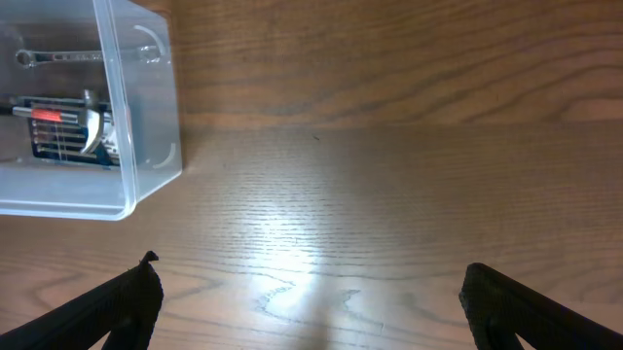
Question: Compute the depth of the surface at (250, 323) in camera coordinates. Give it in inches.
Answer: 15.2

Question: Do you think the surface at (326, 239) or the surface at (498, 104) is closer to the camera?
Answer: surface at (498, 104)

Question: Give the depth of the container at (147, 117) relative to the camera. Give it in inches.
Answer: 13.2

